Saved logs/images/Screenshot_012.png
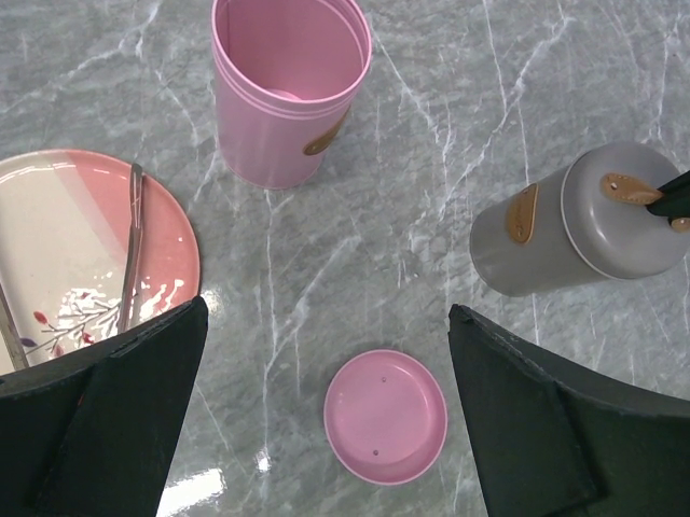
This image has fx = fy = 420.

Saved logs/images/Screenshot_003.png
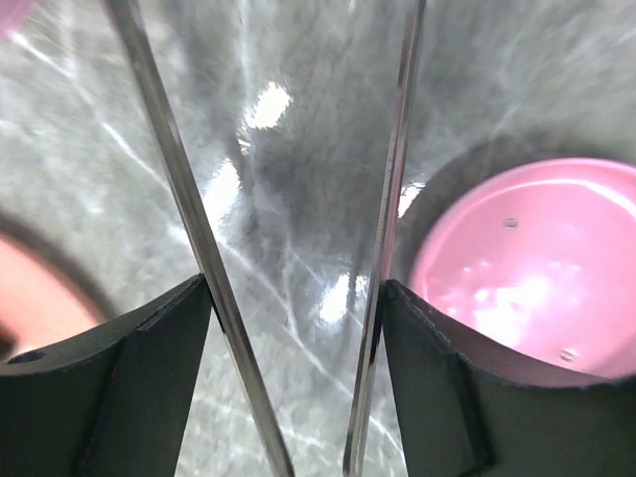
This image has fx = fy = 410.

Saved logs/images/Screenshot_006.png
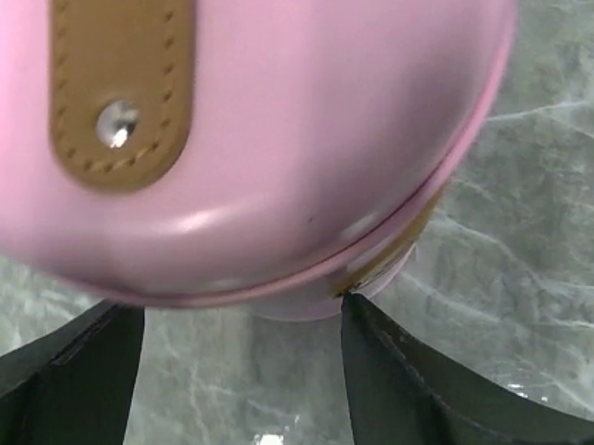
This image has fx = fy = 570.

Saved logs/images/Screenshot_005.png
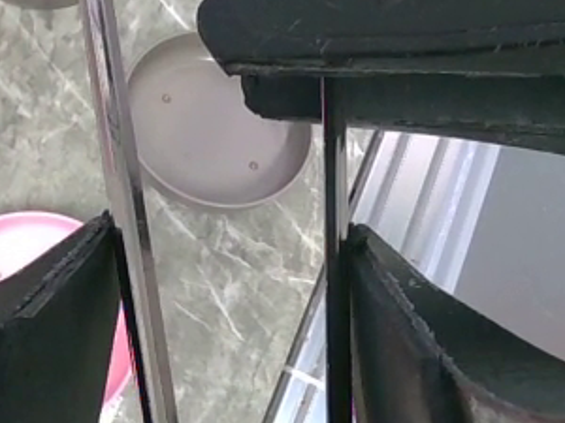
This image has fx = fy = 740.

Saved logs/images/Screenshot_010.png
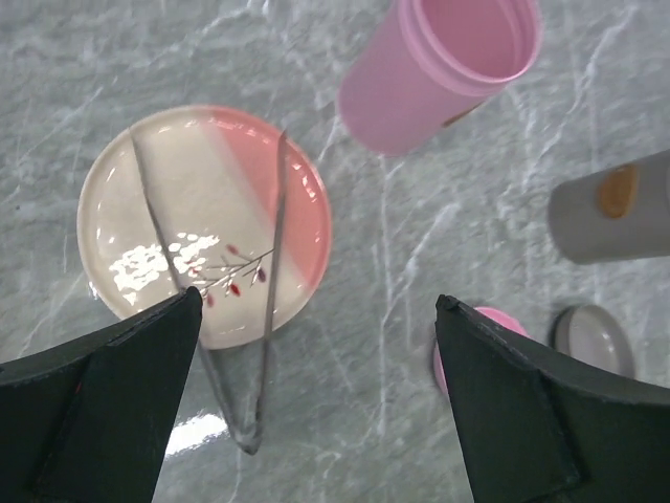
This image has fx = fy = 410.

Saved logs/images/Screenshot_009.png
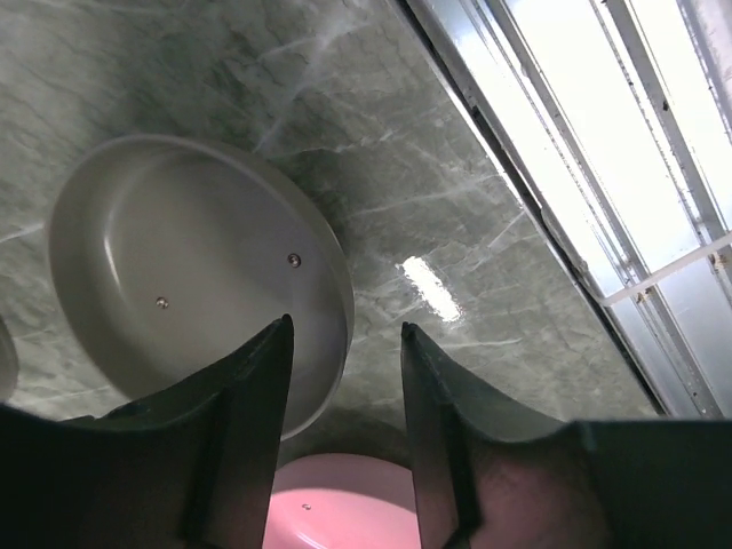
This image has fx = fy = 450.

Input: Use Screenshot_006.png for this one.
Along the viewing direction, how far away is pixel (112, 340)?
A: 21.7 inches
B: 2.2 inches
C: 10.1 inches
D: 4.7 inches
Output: D
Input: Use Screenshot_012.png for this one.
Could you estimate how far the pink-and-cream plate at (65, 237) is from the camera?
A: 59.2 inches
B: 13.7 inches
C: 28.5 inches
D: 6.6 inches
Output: B
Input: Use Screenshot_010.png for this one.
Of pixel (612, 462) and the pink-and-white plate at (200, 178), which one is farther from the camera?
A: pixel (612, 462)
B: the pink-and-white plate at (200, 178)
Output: B
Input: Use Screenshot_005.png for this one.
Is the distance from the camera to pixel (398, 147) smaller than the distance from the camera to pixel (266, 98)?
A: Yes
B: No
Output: B
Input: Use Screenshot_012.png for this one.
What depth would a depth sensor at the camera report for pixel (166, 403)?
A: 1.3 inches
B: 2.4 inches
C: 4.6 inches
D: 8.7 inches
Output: C
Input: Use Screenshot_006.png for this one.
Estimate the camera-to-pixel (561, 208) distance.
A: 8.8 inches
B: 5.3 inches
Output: A
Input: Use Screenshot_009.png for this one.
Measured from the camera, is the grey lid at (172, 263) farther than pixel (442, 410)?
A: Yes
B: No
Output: A
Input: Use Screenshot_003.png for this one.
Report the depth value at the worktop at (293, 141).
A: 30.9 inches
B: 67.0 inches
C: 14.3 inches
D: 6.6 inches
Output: D
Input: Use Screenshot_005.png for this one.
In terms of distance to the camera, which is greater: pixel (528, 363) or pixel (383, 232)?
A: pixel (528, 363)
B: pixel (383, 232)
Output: B
